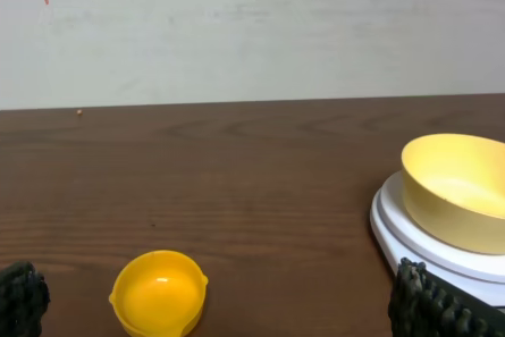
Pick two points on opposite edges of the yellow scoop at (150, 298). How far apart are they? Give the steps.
Physical span ≈ 6.5 cm
Edges: (115, 283), (198, 320)
Apparent span = √((198 - 115)² + (320 - 283)²) = 91 px
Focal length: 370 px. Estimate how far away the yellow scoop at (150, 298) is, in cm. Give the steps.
Distance = focal length · physical span / apparent span = 370 · 6.5 / 91 = 26.4 cm
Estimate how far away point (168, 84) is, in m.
0.586
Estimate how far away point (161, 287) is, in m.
0.283
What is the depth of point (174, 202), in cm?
38.8
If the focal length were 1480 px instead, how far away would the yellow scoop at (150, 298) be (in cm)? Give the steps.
Distance = focal length · physical span / apparent span = 1480 · 6.5 / 91 = 105.7 cm
